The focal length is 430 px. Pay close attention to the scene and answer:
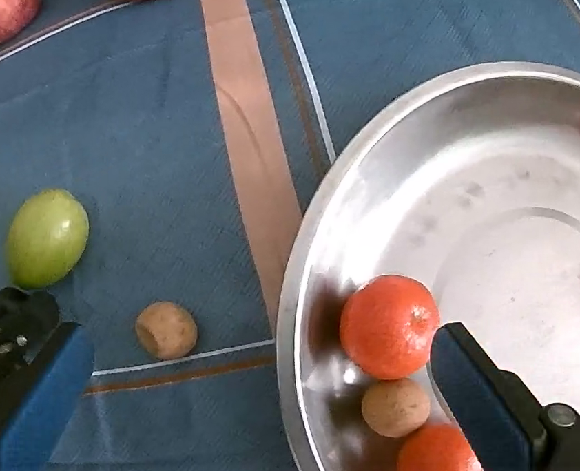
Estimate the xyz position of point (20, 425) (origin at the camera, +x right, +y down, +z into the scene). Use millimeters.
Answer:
(-51, 38, 65)

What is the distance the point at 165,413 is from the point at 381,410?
95 mm

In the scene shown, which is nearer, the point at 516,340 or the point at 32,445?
the point at 32,445

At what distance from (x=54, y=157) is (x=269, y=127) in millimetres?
122

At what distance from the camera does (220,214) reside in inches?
7.52

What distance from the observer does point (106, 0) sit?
9.37 inches

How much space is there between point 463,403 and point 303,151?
0.133m

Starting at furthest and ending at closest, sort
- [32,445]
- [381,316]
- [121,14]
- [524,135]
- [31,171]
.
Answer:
[121,14]
[31,171]
[524,135]
[381,316]
[32,445]

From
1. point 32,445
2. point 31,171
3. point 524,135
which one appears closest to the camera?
point 32,445

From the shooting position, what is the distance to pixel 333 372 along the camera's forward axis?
16.2cm

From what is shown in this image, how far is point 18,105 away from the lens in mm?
219

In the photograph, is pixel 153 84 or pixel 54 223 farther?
pixel 153 84

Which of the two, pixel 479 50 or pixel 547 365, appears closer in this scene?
pixel 547 365

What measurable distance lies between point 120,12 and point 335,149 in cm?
17.0

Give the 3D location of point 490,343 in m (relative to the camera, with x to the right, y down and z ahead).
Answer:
(0.089, 0.049, 0.170)

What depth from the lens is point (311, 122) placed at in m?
0.194

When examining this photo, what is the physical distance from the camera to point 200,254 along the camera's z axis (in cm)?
18.9

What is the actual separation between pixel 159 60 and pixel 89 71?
1.85 inches

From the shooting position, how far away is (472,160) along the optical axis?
0.186m

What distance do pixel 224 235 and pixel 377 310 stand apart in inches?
3.05

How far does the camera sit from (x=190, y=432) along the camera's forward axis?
0.171 meters

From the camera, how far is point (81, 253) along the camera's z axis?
0.615 ft

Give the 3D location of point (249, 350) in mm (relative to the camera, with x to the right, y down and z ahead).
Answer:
(-17, 50, 178)
